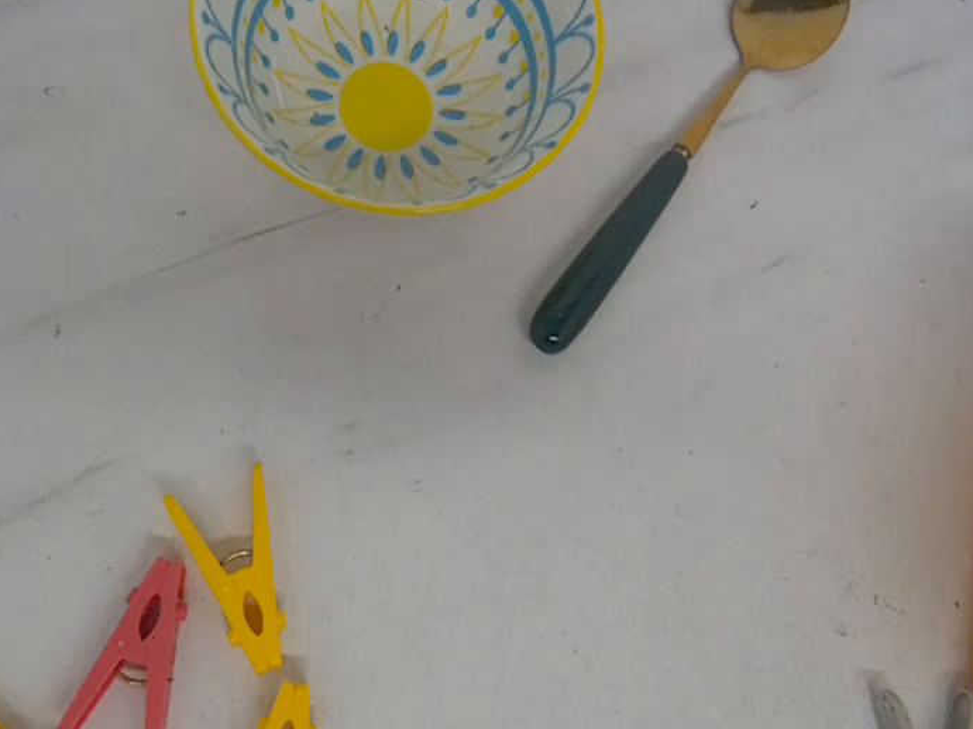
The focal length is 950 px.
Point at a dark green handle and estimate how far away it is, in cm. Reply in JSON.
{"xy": [595, 271], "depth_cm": 30.8}
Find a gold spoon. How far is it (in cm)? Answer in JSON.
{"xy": [793, 0], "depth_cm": 33.4}
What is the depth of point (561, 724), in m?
0.280
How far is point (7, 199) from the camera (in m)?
0.298
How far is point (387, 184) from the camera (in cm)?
31.0
